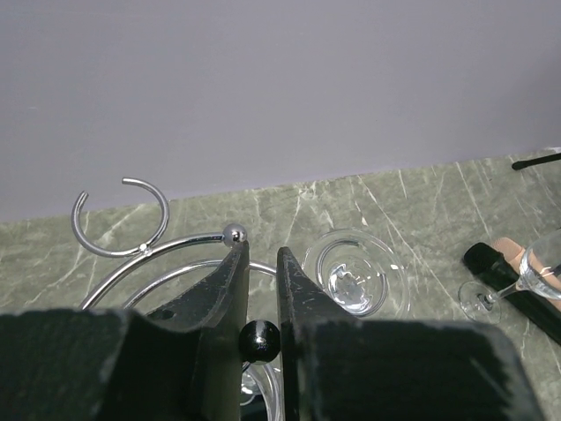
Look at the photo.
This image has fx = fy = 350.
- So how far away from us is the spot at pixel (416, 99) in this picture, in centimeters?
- approximately 50.0 cm
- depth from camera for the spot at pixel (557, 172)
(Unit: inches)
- approximately 30.2 in
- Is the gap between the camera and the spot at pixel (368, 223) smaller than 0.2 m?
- no
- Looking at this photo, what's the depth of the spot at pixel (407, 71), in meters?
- approximately 0.449 m
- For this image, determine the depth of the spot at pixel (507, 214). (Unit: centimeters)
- approximately 64.6 cm
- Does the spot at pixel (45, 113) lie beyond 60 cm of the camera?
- no
